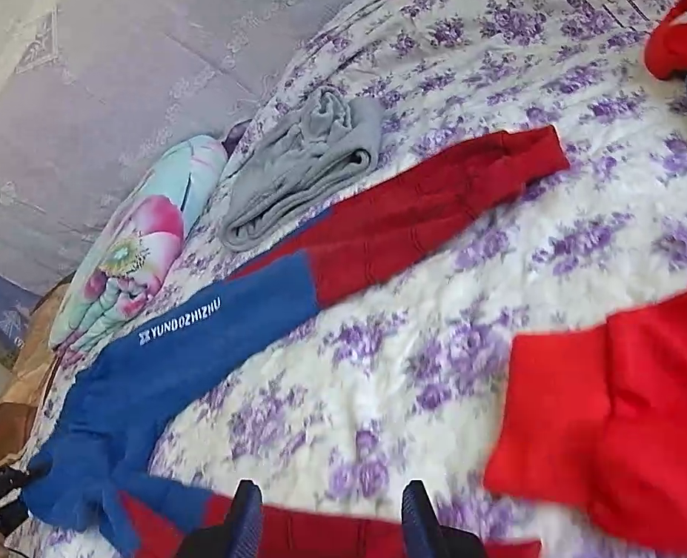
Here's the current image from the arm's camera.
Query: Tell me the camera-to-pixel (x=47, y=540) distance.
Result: about 0.415 meters
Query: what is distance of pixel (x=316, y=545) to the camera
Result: about 0.204 meters
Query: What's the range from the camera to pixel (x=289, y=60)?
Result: about 0.810 meters
